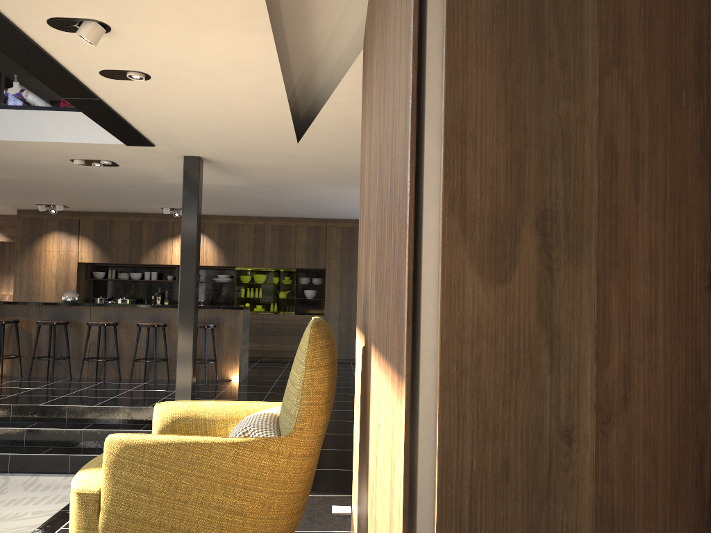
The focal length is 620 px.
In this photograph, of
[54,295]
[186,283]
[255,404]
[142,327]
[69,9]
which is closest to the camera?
[255,404]

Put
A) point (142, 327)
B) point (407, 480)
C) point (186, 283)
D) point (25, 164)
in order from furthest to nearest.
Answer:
point (142, 327), point (25, 164), point (186, 283), point (407, 480)

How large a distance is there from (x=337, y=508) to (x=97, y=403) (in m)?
4.10

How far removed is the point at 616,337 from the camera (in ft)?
3.89

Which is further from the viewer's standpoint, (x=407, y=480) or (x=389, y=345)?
(x=389, y=345)

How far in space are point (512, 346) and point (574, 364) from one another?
13cm

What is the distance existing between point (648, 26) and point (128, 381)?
26.9 ft

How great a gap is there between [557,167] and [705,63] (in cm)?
36

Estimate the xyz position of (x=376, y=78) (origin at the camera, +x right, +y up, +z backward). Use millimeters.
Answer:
(78, 725, -2267)

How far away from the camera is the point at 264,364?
10.7 meters

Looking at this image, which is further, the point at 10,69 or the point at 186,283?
the point at 10,69

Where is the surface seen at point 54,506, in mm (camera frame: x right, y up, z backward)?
(-2425, -1865, -4961)

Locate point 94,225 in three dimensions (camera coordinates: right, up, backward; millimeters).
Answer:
(-4855, 913, -11465)

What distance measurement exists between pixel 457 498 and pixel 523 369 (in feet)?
0.90

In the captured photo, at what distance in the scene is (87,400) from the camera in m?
6.77

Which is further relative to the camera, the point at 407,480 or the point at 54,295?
the point at 54,295

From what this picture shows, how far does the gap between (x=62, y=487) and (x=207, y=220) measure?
676 cm

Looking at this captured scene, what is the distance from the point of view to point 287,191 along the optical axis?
8.82 metres

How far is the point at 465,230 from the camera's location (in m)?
1.18

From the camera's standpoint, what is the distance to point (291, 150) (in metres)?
6.32

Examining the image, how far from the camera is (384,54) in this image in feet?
6.28

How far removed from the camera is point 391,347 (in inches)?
56.3

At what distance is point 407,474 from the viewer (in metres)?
1.17
